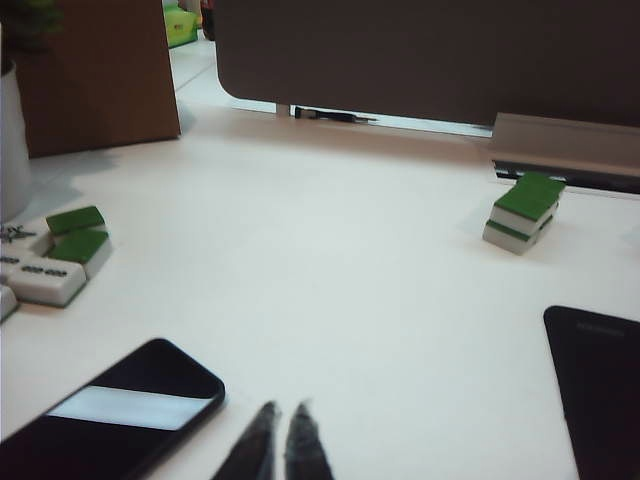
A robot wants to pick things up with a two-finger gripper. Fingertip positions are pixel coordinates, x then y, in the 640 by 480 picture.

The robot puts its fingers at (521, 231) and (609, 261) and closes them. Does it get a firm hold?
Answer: No

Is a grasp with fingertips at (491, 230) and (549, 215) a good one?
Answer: No

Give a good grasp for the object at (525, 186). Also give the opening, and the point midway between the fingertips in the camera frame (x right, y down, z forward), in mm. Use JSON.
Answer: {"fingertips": [[484, 211], [567, 228]], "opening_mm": 83, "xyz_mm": [209, -23, 483]}

